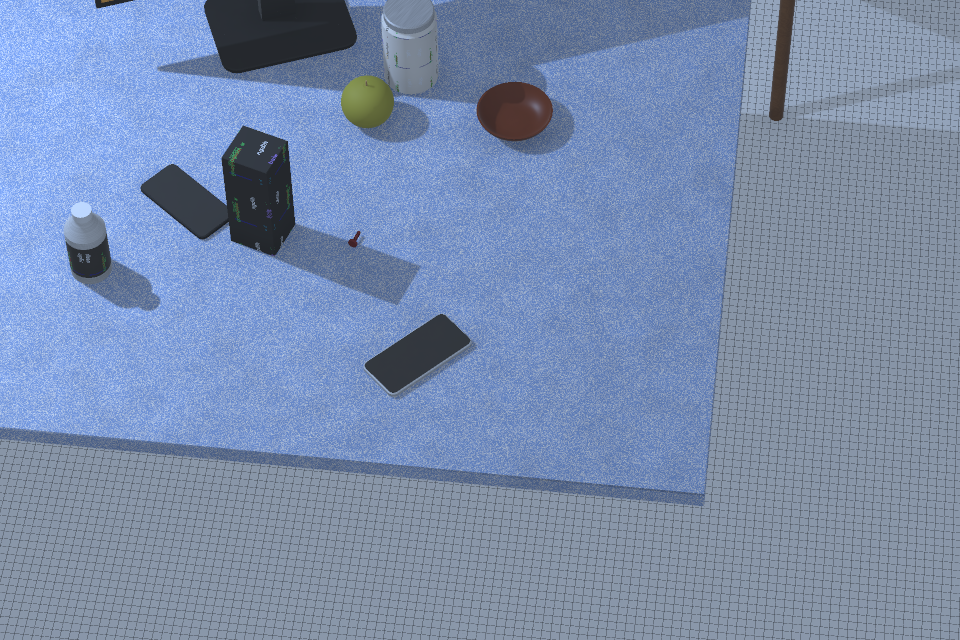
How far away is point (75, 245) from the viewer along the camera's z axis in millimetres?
4520

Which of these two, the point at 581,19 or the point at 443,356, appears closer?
the point at 443,356

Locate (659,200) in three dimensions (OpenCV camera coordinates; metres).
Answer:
(0.274, -0.182, 4.678)

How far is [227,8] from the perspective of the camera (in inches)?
193.57

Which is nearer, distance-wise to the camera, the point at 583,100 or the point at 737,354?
the point at 583,100

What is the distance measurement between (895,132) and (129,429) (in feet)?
6.739

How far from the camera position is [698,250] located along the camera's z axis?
4.618 metres

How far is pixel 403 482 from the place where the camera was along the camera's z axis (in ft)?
17.834

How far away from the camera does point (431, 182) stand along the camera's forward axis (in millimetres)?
4704

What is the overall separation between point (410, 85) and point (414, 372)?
0.545 metres

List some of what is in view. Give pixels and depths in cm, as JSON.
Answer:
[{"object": "bowl", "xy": [514, 111], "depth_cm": 478.5}, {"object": "jar", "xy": [410, 45], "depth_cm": 471.8}]

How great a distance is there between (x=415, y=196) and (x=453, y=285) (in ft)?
0.600

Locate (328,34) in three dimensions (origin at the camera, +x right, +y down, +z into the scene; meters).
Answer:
(-0.241, -0.454, 4.880)

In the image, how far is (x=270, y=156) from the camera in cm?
448.3

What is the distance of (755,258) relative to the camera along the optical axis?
18.823 feet

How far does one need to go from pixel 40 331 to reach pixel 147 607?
0.889 m

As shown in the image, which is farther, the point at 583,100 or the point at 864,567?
the point at 864,567

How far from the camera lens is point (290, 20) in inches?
192.89
